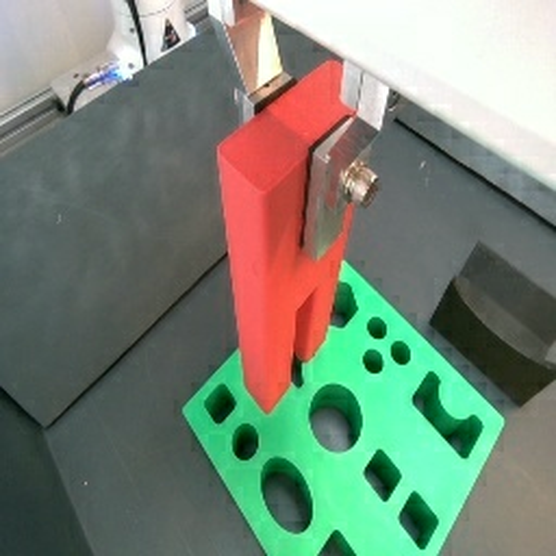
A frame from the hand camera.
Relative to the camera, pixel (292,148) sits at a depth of 121 millimeters.
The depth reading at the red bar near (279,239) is 132 millimeters.
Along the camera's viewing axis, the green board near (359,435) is 335 millimeters out.
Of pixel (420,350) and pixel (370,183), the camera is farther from pixel (420,350).
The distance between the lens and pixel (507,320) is 426 millimeters.
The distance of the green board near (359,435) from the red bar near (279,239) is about 253 millimeters.
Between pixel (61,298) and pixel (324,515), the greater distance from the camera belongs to pixel (61,298).
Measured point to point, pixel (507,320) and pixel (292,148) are 428 millimeters apart.
